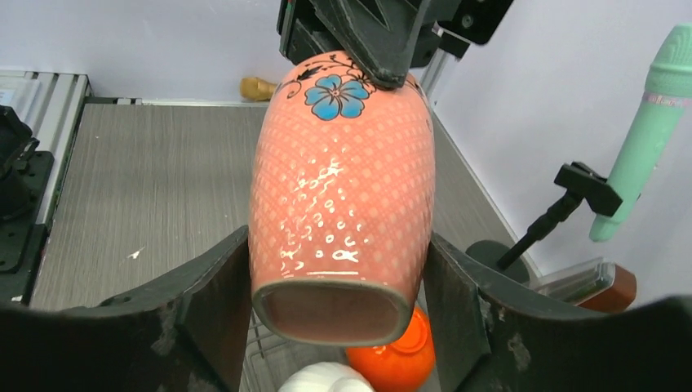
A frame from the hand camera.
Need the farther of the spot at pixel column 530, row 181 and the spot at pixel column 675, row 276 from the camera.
the spot at pixel column 530, row 181
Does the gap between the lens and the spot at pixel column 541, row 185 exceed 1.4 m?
no
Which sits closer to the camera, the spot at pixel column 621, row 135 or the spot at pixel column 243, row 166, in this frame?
the spot at pixel column 621, row 135
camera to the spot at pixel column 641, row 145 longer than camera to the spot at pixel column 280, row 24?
yes
